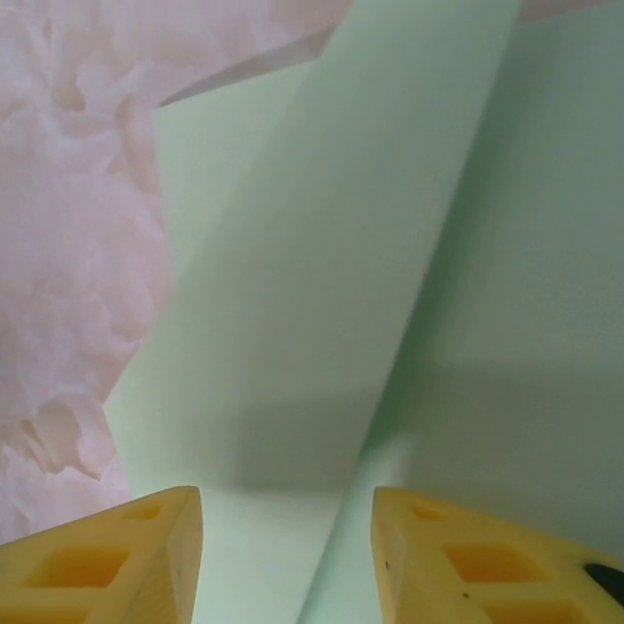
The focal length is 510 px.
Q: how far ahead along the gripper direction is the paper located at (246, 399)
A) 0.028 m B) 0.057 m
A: A
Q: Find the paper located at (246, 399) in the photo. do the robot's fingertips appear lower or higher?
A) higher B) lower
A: B
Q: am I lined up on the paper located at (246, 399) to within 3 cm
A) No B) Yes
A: B
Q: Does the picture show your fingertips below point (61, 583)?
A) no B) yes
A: A
